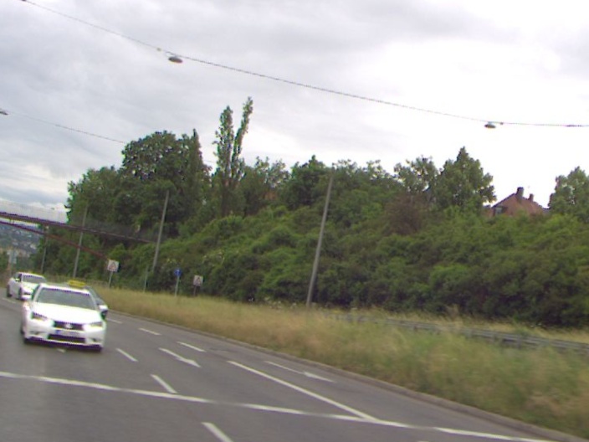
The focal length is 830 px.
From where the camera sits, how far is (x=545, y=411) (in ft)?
50.0

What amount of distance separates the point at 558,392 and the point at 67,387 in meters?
9.13

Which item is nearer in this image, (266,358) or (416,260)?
(266,358)

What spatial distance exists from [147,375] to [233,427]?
19.0 ft

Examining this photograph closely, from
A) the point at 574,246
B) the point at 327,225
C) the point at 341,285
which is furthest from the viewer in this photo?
the point at 327,225

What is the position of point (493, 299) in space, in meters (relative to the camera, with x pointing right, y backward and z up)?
(11.70, -47.53, -4.36)

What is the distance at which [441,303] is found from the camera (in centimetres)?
5181

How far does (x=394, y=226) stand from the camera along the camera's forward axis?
66643mm

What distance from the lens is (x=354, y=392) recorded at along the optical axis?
1899 cm

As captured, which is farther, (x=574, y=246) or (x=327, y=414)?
(x=574, y=246)

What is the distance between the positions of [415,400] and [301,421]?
6592mm

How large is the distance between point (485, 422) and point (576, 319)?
1094 inches

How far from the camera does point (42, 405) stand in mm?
11445

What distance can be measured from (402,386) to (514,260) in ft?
92.9

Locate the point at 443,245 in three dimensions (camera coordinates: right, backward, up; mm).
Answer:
(10536, -57767, -1650)

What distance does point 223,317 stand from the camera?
3842 cm

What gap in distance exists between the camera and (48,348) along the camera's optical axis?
767 inches

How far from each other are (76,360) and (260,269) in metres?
56.6

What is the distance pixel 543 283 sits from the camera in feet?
146

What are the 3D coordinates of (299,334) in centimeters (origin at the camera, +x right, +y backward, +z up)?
(21, -3051, -406)

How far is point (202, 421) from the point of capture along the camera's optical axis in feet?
38.6

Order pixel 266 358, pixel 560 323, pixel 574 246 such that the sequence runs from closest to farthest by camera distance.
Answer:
pixel 266 358, pixel 560 323, pixel 574 246
